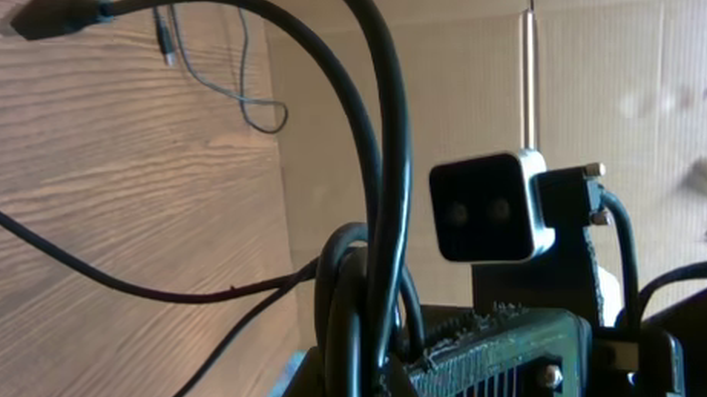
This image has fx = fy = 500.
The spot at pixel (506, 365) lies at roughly 14 cm from the camera.
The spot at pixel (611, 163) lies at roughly 79 cm from the camera.
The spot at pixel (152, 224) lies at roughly 52 cm from the camera.
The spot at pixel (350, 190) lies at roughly 89 cm from the camera.
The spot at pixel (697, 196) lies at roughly 78 cm from the camera.
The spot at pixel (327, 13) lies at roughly 83 cm from the camera.
